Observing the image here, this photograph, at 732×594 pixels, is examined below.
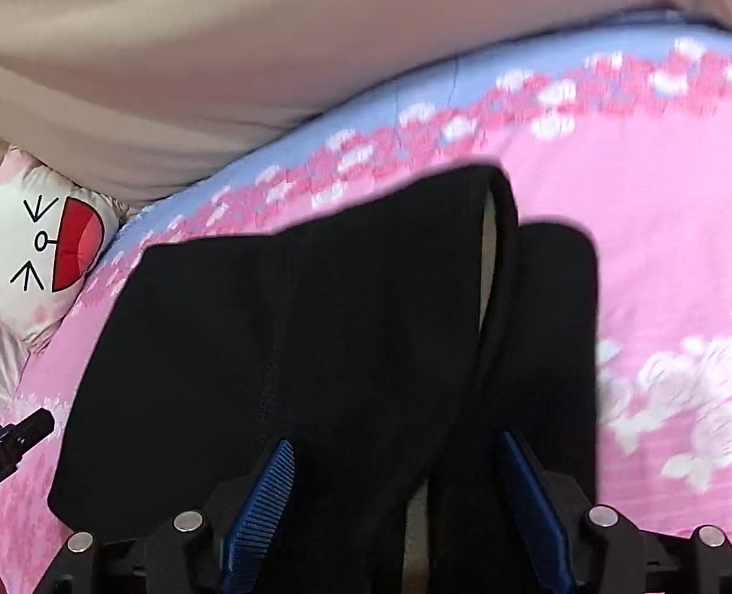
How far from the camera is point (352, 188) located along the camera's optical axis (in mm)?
318

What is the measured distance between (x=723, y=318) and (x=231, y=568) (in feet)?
0.60

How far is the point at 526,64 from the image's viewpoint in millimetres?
322

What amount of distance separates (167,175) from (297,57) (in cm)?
34.4

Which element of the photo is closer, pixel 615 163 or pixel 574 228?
pixel 574 228

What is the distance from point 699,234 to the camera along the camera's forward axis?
0.14 m

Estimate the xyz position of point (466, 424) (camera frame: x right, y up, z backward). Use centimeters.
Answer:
(3.4, -4.3, -12.8)

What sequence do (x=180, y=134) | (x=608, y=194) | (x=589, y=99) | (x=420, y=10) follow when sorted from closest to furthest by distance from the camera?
(x=608, y=194), (x=589, y=99), (x=420, y=10), (x=180, y=134)

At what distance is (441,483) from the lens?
0.389 ft

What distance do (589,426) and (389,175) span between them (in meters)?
0.24

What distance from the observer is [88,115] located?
45.9cm

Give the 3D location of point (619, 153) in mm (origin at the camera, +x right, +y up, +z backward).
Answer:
(152, 93, -200)

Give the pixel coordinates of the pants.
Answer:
(330, 368)

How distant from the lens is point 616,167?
19.4 centimetres

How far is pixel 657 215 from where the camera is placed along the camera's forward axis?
0.526ft

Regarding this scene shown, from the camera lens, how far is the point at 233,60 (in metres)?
0.36

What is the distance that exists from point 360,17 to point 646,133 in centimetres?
26.6

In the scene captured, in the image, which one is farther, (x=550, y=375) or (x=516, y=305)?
(x=516, y=305)
